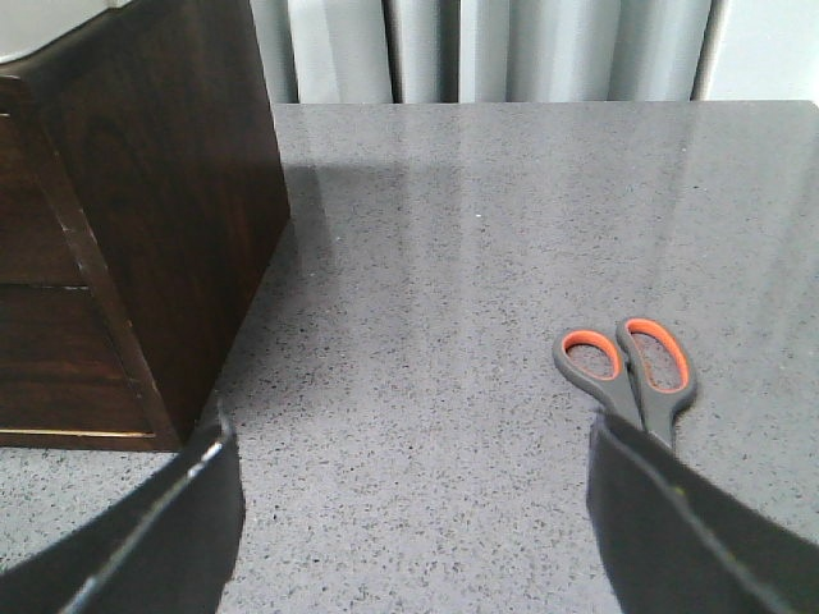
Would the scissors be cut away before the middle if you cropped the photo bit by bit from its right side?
yes
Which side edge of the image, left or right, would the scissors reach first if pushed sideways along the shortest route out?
right
